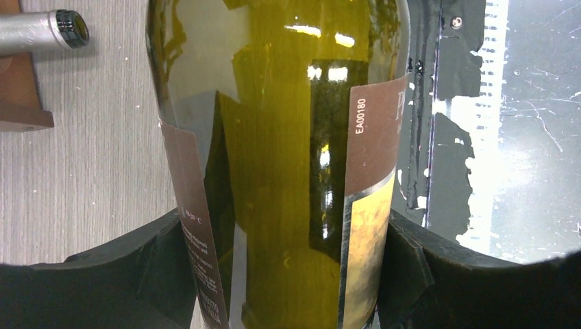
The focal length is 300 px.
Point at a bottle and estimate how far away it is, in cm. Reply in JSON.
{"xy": [279, 71], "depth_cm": 6.0}
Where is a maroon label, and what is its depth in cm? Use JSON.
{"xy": [180, 143], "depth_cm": 7.3}
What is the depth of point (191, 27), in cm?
6.2
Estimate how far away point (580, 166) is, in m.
0.294
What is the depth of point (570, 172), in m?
0.294
